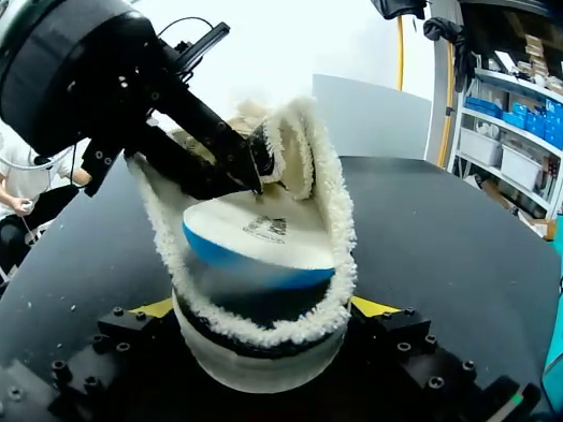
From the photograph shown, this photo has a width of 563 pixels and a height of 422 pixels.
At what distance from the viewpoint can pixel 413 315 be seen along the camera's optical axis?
0.070 meters

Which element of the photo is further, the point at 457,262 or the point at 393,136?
the point at 393,136

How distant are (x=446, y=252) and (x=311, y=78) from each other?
310 mm

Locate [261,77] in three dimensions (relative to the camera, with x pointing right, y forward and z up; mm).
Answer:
(-118, 1289, 875)

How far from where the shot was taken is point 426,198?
0.816 feet

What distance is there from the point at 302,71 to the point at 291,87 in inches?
5.67

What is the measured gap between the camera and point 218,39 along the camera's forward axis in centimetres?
9.8

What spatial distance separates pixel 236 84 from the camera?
1.274 metres

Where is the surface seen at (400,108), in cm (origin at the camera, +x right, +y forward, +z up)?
(23.5, 36.6, 20.1)

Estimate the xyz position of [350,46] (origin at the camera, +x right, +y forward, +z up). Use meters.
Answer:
(0.520, 1.262, 1.197)

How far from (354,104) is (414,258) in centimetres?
29.4

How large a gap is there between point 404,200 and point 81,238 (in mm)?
350

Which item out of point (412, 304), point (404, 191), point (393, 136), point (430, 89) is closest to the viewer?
point (412, 304)

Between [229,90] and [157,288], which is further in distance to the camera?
[229,90]

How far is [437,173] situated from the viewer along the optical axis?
0.357 metres

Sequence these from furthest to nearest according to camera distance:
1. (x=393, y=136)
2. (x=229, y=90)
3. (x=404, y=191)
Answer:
(x=229, y=90) → (x=393, y=136) → (x=404, y=191)

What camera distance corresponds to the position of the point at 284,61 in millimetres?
1261

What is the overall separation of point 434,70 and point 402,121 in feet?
6.413

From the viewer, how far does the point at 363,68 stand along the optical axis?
135.8cm

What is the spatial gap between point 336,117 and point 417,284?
30.4cm

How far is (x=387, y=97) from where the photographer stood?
348 mm

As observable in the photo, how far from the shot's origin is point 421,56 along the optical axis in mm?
1428

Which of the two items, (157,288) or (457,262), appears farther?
(457,262)
